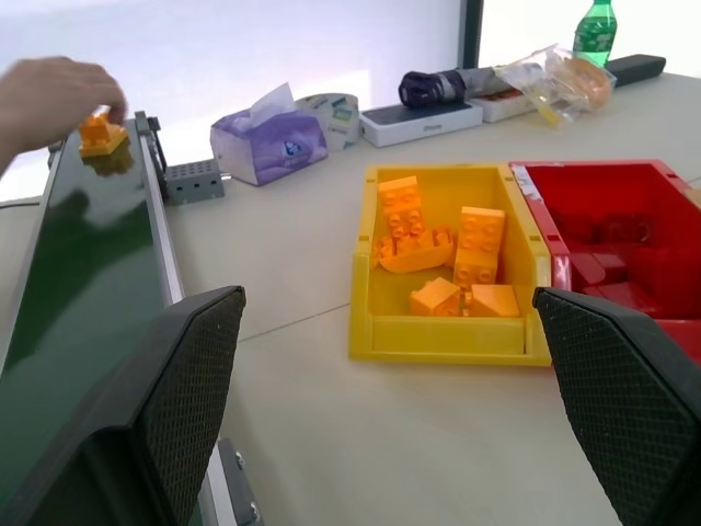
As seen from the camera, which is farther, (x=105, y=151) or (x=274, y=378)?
(x=105, y=151)

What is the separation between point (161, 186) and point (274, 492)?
398 millimetres

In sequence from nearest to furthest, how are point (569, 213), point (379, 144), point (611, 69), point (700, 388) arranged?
1. point (700, 388)
2. point (569, 213)
3. point (379, 144)
4. point (611, 69)

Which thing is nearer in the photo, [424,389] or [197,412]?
[197,412]

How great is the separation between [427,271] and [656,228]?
179mm

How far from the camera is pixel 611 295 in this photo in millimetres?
283

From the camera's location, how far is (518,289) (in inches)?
11.11

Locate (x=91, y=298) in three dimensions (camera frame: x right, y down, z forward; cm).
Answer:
(-15.3, 2.1, 25.5)

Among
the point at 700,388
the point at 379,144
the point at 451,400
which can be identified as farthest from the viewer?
the point at 379,144

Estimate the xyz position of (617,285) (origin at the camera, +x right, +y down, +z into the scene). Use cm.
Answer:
(18.1, 1.5, 29.1)

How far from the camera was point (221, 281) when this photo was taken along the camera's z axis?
378 mm

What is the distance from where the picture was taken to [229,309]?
0.305 ft

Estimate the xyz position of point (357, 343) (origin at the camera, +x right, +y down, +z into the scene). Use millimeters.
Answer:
(5, 49, 264)

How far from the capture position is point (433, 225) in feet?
1.240

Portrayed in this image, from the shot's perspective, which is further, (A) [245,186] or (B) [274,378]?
(A) [245,186]

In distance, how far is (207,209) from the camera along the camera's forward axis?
497 mm

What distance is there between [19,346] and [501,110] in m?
0.650

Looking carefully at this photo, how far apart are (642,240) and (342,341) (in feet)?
0.825

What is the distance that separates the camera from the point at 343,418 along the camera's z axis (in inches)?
10.10

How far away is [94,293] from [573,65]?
72.0 centimetres

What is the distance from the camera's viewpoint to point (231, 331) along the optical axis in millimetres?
93

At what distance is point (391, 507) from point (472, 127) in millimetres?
567

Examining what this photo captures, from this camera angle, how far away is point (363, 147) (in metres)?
0.613
